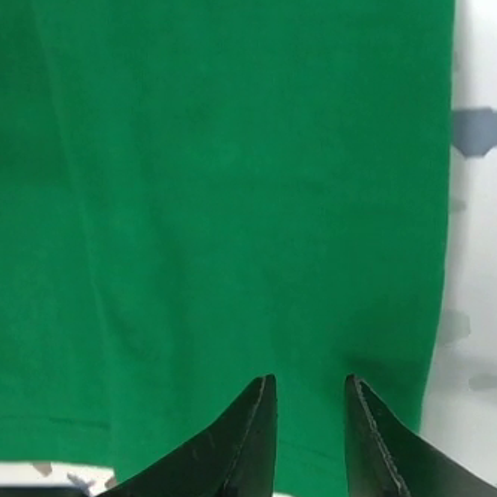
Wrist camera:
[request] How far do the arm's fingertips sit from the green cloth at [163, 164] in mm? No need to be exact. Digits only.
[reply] 79
